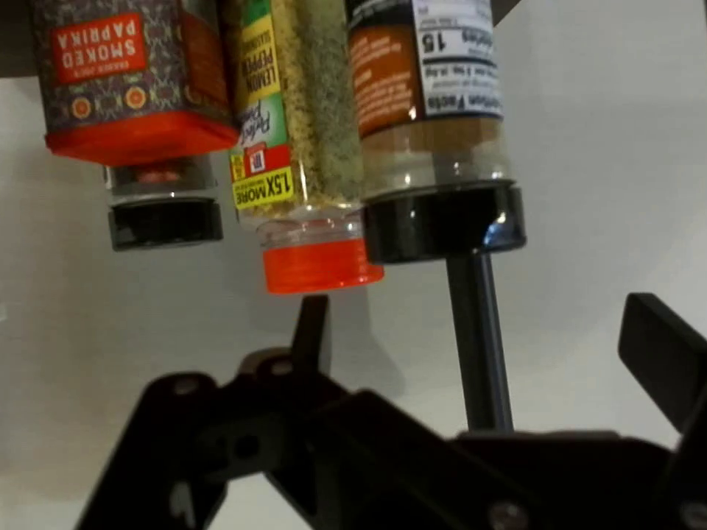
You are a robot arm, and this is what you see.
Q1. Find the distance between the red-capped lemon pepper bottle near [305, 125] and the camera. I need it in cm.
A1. It's about 21.9 centimeters away.

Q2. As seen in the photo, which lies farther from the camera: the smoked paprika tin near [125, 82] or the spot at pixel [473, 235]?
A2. The smoked paprika tin near [125, 82], by depth.

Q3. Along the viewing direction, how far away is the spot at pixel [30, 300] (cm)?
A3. Looks like 44.4 centimeters.

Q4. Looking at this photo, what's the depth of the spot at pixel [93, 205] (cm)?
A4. Estimated at 44.6 centimeters.

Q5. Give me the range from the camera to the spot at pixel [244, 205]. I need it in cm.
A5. Estimated at 24.4 centimeters.

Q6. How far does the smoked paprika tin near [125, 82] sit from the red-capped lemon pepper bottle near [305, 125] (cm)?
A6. Best guess: 6.7 centimeters.

